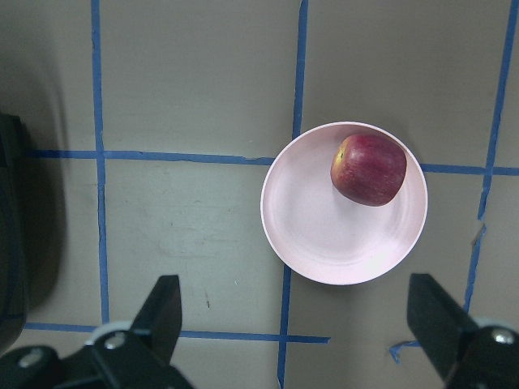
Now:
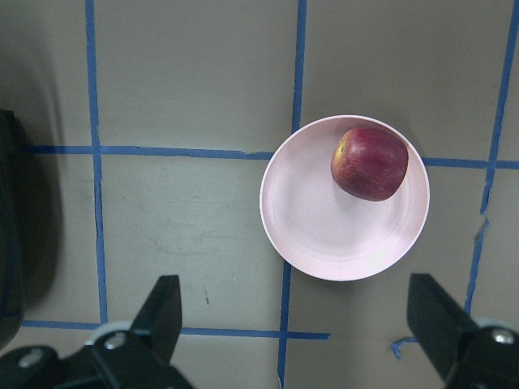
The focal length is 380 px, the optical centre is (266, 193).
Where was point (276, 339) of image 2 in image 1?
[276, 343]
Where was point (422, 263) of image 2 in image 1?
[420, 267]
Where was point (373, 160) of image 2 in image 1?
[372, 166]
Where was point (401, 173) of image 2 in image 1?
[400, 178]
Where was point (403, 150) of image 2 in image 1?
[401, 156]
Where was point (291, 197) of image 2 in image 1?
[291, 202]
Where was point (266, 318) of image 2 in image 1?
[266, 321]
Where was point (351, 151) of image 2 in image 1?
[350, 157]
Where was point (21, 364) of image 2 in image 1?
on the gripper
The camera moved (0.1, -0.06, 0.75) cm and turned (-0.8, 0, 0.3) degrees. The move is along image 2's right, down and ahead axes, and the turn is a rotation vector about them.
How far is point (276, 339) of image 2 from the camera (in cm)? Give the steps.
Match in image 1: (276, 343)
Lens distortion: small
With the camera's turn undone = (276, 343) rotated by (0.8, 0, -0.3) degrees = (277, 337)
Disparity in y = 337 - 339 = -2 px, too small to triangulate
Estimated depth: about 50.7 cm
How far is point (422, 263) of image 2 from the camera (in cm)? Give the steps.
Match in image 1: (420, 267)
Lens distortion: small
With the camera's turn undone = (420, 267) rotated by (0.8, 0, -0.3) degrees = (420, 261)
Disparity in x = 420 - 422 = -2 px, too small to triangulate
Estimated depth: about 48.4 cm
